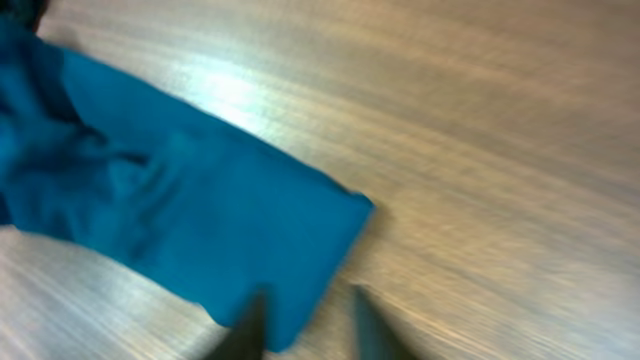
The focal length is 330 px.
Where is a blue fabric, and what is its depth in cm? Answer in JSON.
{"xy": [136, 179], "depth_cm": 31.6}
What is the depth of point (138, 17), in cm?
35.2
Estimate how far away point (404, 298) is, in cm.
26.0
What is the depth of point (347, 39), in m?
0.29
